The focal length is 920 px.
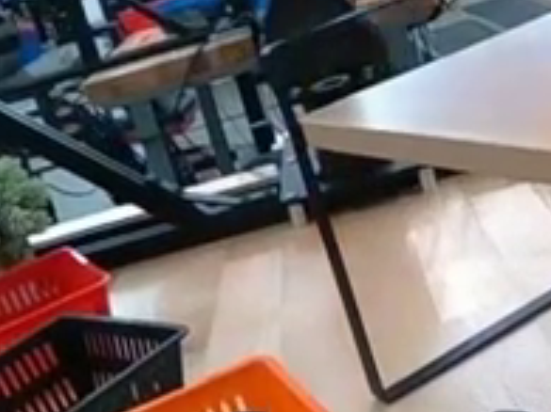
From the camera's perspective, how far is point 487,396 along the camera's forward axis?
422 millimetres

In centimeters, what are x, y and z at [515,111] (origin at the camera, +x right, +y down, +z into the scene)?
(8.6, -3.3, 33.2)

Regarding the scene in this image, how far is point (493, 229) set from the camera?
0.621 metres

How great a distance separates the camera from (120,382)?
440 millimetres

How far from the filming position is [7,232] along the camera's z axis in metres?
0.650

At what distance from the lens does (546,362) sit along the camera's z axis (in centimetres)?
43.8

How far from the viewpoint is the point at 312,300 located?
0.598m

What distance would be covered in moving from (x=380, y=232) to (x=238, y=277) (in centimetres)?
11.0

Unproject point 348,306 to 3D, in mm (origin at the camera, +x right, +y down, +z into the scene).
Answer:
(36, 50, 450)

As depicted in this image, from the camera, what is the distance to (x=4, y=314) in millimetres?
625

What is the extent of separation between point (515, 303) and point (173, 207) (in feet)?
1.142

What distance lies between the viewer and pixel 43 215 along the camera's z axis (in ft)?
2.186

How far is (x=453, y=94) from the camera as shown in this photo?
382mm

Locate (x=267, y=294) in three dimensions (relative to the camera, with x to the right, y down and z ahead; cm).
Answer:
(-0.5, 6.2, 62.8)
